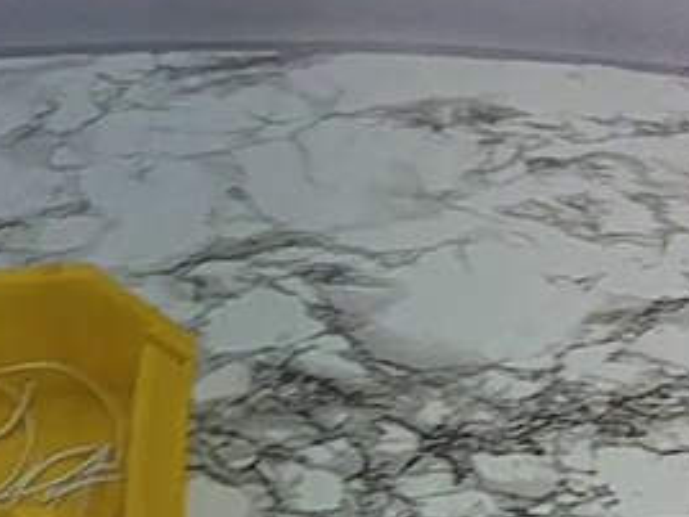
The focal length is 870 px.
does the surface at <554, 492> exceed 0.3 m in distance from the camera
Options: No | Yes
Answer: Yes
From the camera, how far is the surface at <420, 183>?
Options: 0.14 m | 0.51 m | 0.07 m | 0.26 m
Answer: 0.51 m
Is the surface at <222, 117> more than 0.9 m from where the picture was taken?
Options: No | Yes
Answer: No
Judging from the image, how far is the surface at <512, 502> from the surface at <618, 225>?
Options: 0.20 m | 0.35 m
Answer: 0.20 m
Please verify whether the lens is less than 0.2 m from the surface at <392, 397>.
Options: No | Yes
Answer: No
